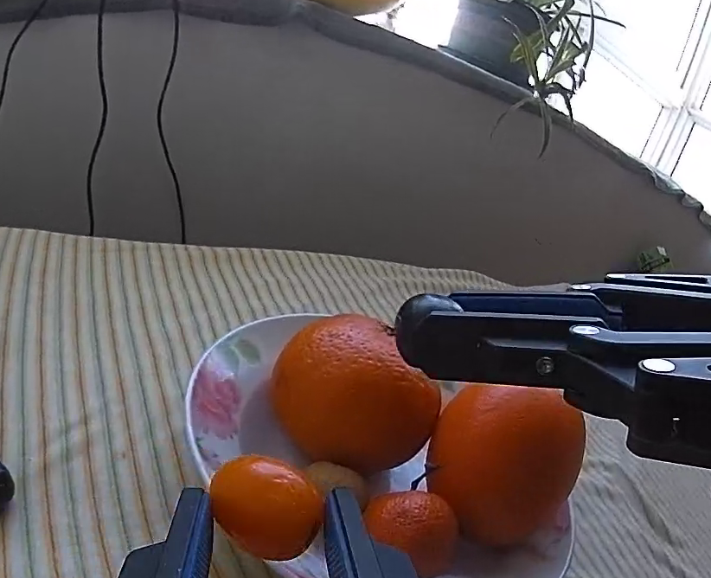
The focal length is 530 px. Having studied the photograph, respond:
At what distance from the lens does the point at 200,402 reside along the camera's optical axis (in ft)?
0.62

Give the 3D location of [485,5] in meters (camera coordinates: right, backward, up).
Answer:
(0.179, -0.607, 0.368)

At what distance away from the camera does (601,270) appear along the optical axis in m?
0.87

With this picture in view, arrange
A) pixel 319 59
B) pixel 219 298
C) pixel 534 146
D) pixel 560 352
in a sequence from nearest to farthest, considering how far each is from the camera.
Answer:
pixel 560 352
pixel 219 298
pixel 319 59
pixel 534 146

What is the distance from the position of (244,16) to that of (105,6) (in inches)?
4.90

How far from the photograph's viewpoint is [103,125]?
41.7 centimetres

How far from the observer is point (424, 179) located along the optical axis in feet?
2.02

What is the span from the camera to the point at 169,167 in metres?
0.48

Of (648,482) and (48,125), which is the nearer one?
(648,482)

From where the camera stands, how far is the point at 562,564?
0.592ft

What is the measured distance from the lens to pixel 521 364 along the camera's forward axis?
0.426 ft

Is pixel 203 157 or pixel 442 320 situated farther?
pixel 203 157

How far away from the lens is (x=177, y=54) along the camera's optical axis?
1.384 ft

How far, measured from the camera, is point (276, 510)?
108mm

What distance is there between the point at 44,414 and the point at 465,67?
0.55 meters

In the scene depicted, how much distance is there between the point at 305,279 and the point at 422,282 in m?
0.11

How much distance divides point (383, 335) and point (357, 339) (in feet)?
0.05

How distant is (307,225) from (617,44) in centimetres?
165.7

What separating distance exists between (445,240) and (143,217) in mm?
373

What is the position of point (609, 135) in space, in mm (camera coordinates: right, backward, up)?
(990, -1836, 612)

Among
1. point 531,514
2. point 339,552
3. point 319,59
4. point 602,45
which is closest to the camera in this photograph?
point 339,552

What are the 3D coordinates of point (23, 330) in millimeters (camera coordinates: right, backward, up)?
(-162, -224, -17)

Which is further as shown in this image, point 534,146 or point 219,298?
point 534,146
